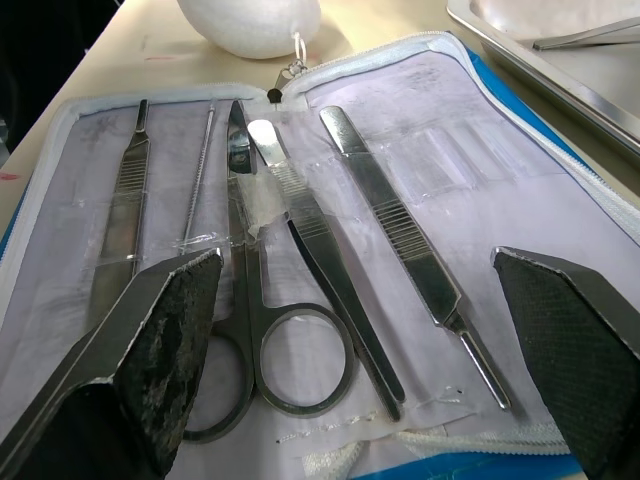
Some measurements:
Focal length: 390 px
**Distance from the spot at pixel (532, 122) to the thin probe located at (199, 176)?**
I'd say 11.8cm.

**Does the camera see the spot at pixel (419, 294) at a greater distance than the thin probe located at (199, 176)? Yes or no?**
no

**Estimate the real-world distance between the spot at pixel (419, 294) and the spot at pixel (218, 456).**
The distance is about 5.7cm.

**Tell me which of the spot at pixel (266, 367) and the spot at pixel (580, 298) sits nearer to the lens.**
The spot at pixel (580, 298) is closer to the camera.

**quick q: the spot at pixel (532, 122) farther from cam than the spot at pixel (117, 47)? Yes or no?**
no

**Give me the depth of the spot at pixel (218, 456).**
It's about 7.5cm away.

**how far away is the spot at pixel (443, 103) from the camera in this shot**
15.0cm or so.

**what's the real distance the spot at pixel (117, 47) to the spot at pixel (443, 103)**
~18.6cm

